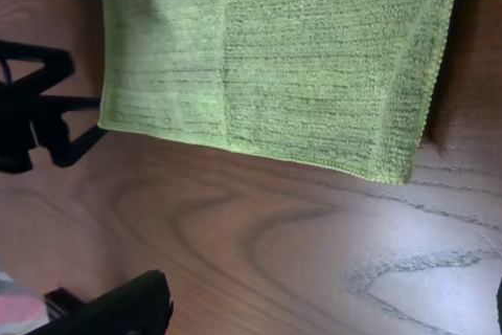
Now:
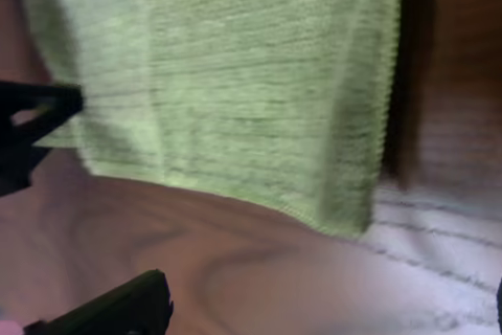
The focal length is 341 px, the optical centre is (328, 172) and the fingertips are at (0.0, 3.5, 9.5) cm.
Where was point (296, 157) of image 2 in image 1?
[353, 130]
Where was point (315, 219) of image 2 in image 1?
[367, 173]
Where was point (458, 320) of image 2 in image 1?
[479, 256]
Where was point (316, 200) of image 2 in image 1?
[369, 159]
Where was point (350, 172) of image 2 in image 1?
[402, 135]
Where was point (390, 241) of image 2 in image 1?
[428, 197]
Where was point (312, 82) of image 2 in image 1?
[373, 72]
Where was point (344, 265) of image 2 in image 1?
[386, 217]
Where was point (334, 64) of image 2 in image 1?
[393, 60]
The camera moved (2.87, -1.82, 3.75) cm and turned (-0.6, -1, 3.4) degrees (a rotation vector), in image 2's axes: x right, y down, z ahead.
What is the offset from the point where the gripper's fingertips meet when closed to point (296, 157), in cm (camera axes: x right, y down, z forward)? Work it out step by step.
In image 1: (353, 130)
Lens distortion: small
Without the rotation = (353, 130) rotated by (0.6, 1, -3.4) degrees = (356, 125)
Parallax in x = 356 − 296 = 60 px
Pixels from centre = 356 − 328 = 28 px
Depth = (focal length × move right − pixels from centre × move ahead) ÷ parallax = (341 × 2.87 − 28 × 3.75) ÷ 60 = (978.67 − 105) ÷ 60 = 873.67 ÷ 60 = 14.6 cm
Right of the camera = (x − centre x) × depth ÷ focal length = (296 − 328) × 14.6 ÷ 341 = -1.4 cm
Down from the camera = (y − centre y) × depth ÷ focal length = (157 − 172) × 14.6 ÷ 341 = -0.6 cm
Offset = (right, down, depth) − fingertips = (-1.4, -0.6, 14.6) − (0.0, 3.5, 9.5) = (-1.4, -4.1, 5.1) cm
If I closed now, would that point be between the fingertips? no
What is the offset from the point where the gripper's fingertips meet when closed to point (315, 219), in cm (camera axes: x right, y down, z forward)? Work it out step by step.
In image 1: (367, 173)
Lens distortion: small
Without the rotation = (367, 173) rotated by (0.6, 1, -3.4) degrees = (373, 167)
Parallax in x = 373 − 315 = 58 px
Pixels from centre = 373 − 328 = 45 px
Depth = (focal length × move right − pixels from centre × move ahead) ÷ parallax = (341 × 2.87 − 45 × 3.75) ÷ 58 = (978.67 − 168.75) ÷ 58 = 809.92 ÷ 58 = 14.0 cm
Right of the camera = (x − centre x) × depth ÷ focal length = (315 − 328) × 14.0 ÷ 341 = -0.5 cm
Down from the camera = (y − centre y) × depth ÷ focal length = (219 − 172) × 14.0 ÷ 341 = 1.9 cm
Offset = (right, down, depth) − fingertips = (-0.5, 1.9, 14.0) − (0.0, 3.5, 9.5) = (-0.5, -1.6, 4.5) cm
If I closed now, would that point be between the fingertips? no
